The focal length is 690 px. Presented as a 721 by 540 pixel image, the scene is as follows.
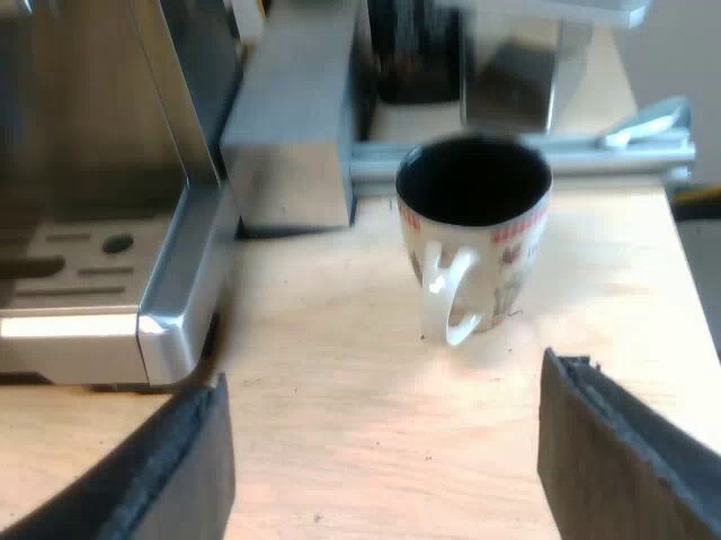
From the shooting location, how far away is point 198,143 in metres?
0.441

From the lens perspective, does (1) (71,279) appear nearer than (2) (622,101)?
Yes

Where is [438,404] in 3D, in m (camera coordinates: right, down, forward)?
(0.038, 0.068, 0.384)

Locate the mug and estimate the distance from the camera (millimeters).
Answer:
(473, 236), 338 millimeters

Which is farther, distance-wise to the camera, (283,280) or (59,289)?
(283,280)

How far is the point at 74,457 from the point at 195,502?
329 mm

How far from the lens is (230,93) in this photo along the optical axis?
50.0cm

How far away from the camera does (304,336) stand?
0.431m

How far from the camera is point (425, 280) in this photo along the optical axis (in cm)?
35.6

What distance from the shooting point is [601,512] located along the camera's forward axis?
9.5 cm

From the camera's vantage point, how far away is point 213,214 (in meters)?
0.443

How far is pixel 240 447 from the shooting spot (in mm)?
379

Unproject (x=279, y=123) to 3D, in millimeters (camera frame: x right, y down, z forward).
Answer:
(-60, -106, 458)

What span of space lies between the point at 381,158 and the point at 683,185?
214 mm

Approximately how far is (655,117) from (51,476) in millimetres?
440

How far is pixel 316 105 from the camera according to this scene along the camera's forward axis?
1.544 ft

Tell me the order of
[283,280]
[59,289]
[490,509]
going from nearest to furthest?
[490,509], [59,289], [283,280]

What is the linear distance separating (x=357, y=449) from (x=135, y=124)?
0.246 metres
